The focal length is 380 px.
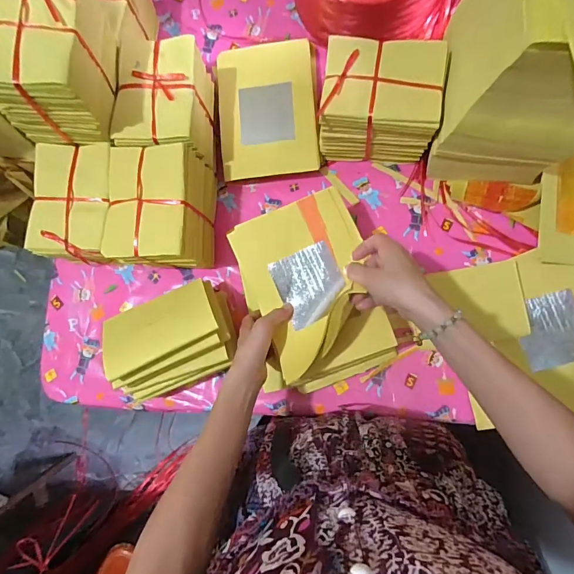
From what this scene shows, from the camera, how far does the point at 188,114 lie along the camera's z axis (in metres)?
0.55

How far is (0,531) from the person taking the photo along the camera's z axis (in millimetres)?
1134

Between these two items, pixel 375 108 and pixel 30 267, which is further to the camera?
pixel 30 267

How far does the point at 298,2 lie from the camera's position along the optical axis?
68.9cm

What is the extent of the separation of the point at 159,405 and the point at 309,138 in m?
0.50

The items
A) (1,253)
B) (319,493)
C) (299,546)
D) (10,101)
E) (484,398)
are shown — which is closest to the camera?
(299,546)

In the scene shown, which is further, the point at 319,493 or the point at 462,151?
the point at 462,151

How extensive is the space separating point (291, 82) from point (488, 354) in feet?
1.72

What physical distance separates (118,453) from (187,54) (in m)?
1.30

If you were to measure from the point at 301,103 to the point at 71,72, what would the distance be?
337 millimetres

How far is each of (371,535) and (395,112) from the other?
492 mm

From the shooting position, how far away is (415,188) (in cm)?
63.4

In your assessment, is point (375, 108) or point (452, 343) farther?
point (375, 108)

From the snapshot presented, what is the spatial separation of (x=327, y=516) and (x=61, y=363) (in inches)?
22.10

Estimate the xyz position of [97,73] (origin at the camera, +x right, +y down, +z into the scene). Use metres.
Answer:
(-0.255, -0.287, 0.512)

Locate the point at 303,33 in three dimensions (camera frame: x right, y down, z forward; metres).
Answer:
(0.031, -0.464, 0.699)

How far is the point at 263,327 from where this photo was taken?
0.49 metres

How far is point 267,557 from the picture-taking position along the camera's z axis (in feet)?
0.86

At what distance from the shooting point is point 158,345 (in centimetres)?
51.9

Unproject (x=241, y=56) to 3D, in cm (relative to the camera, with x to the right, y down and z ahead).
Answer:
(-7.9, -39.8, 65.8)

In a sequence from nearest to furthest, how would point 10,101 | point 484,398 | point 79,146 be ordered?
point 484,398 < point 10,101 < point 79,146

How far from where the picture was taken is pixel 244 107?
649 millimetres

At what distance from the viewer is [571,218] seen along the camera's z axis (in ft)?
1.87
